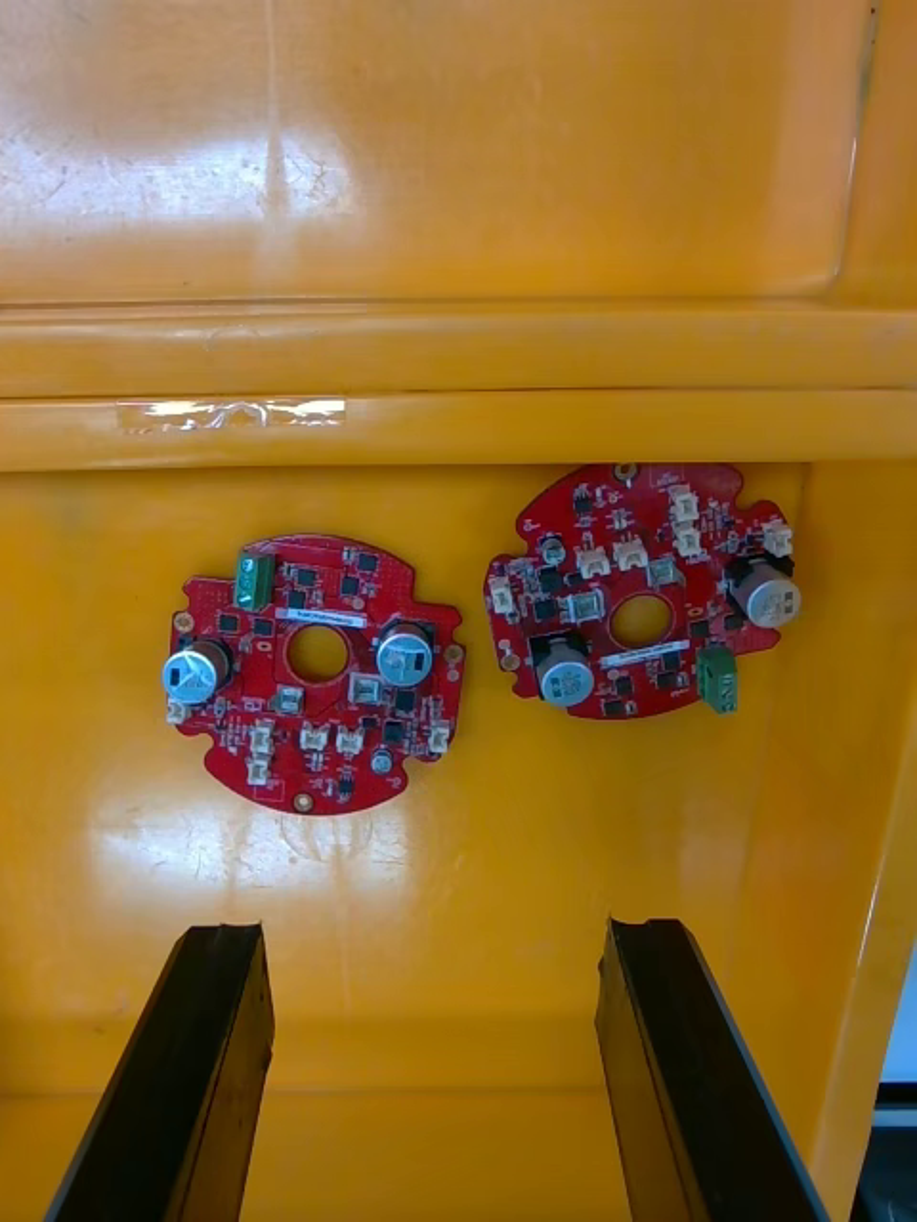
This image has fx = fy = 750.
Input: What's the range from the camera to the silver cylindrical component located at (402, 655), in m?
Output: Roughly 0.219 m.
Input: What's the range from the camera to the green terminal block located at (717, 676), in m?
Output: Roughly 0.231 m.
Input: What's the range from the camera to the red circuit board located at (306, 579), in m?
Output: Roughly 0.231 m.
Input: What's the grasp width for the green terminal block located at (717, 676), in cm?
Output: Roughly 1.1 cm.
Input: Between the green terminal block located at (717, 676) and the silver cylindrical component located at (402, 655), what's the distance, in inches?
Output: Roughly 3.8 in.
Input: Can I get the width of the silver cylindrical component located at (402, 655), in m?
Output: Roughly 0.016 m.
